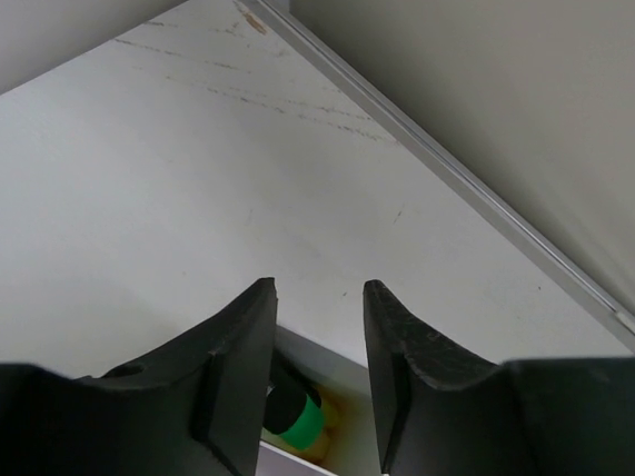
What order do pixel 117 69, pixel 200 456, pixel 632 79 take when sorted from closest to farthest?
pixel 200 456
pixel 632 79
pixel 117 69

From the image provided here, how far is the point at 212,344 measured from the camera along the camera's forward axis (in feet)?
0.30

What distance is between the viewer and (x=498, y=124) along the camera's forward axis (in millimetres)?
412

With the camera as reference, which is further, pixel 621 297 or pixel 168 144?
pixel 621 297

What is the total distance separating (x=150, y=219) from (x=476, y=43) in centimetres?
31.3

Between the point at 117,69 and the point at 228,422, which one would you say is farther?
the point at 117,69

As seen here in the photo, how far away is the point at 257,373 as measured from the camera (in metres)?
0.12

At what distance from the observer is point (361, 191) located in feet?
1.29

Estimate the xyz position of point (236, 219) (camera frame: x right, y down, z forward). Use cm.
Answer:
(-6.6, -1.5, 35.6)

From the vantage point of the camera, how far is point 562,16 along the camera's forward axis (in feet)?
1.01

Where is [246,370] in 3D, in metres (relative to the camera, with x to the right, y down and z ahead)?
(-0.017, 0.031, 0.103)

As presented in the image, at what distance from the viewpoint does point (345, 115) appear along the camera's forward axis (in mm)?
424

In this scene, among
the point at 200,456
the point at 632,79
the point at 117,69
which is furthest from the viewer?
the point at 117,69

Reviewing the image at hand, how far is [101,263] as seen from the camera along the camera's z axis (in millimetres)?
320

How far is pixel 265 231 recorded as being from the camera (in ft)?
1.18

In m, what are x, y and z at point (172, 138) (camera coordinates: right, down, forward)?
(-0.121, -0.084, 0.371)

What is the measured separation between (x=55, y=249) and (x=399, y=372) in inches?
12.42

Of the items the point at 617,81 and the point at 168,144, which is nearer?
the point at 617,81

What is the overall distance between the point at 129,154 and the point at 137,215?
55 millimetres

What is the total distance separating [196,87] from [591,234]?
40.0 centimetres

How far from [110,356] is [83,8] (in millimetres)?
289

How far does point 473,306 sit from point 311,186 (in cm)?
17.7

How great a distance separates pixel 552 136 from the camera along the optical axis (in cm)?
37.6
